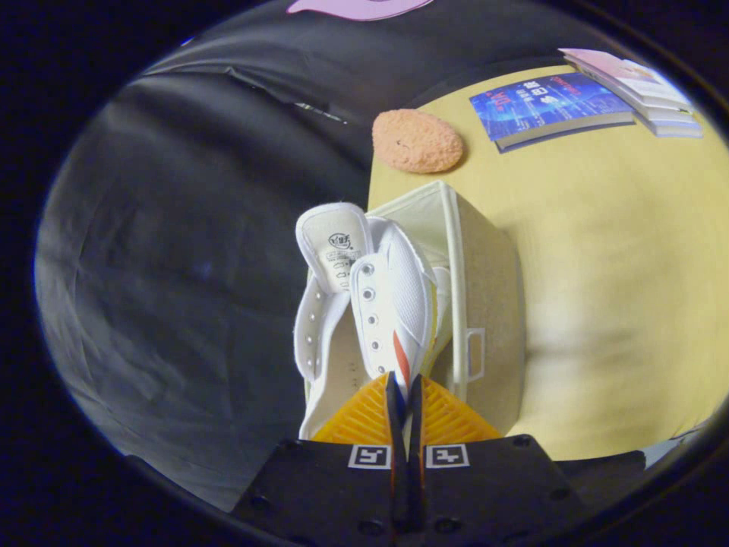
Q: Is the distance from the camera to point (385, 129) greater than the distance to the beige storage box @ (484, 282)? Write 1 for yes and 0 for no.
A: 1
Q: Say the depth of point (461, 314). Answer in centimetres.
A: Approx. 13.7cm.
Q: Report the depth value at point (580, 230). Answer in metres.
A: Approx. 0.206m.
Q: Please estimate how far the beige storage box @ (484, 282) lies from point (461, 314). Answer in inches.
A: Approx. 2.0in.
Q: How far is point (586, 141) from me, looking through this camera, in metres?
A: Approx. 0.189m.
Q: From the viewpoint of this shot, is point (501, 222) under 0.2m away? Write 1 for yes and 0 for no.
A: 0
